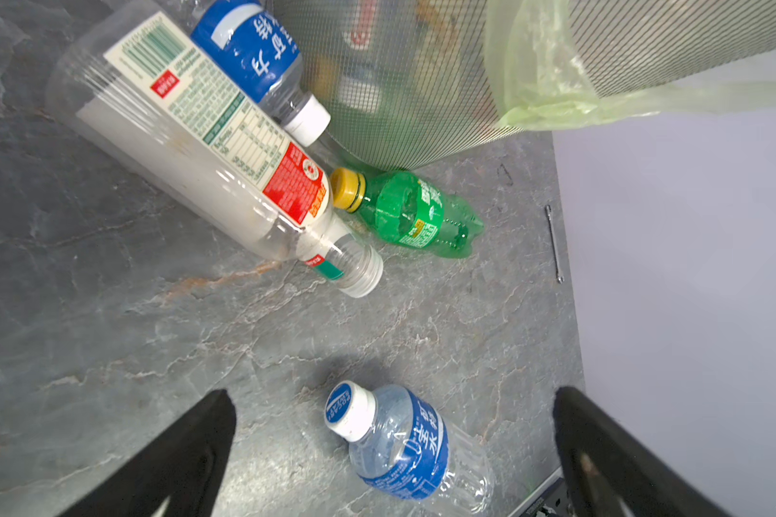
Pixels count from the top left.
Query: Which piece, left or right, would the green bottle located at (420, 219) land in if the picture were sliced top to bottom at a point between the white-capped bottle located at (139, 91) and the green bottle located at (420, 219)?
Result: right
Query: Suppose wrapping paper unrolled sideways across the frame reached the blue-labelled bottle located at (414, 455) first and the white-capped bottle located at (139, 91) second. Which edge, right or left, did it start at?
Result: right
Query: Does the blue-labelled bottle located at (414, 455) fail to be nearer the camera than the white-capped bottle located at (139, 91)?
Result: yes
